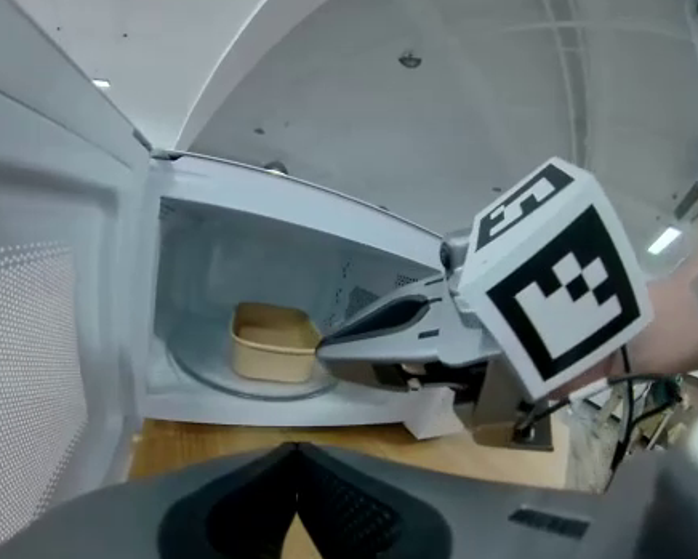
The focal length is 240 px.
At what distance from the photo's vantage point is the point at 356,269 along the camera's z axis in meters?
0.431

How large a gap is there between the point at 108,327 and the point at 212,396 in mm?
119

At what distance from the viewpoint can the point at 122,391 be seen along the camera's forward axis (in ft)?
0.370

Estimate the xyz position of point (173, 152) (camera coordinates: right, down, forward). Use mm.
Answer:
(-114, -94, 133)

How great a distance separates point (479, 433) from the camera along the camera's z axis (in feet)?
0.361

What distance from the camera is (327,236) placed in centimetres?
21.0

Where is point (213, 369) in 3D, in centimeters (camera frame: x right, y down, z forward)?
(-13.9, 9.2, 21.2)

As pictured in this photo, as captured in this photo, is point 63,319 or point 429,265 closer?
point 63,319

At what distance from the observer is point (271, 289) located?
17.52 inches

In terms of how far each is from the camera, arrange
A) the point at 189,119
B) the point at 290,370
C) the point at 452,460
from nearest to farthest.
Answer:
the point at 290,370
the point at 452,460
the point at 189,119

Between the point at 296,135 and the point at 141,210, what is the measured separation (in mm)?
4601

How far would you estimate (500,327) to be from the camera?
8.4cm

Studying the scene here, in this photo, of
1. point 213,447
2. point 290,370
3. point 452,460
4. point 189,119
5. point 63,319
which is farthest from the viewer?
point 189,119

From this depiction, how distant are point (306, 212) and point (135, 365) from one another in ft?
0.616

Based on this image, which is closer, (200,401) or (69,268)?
(69,268)

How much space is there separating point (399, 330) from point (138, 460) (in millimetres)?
228

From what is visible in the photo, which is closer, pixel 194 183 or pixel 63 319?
pixel 63 319

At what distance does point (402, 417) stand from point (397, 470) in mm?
275

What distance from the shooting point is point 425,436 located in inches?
11.43

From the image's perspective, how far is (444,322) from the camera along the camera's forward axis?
0.413 feet

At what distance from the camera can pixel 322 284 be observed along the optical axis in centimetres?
48.6

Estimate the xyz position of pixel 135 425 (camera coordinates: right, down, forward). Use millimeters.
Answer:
(-176, 120, 128)

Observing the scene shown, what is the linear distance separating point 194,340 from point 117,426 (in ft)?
0.547
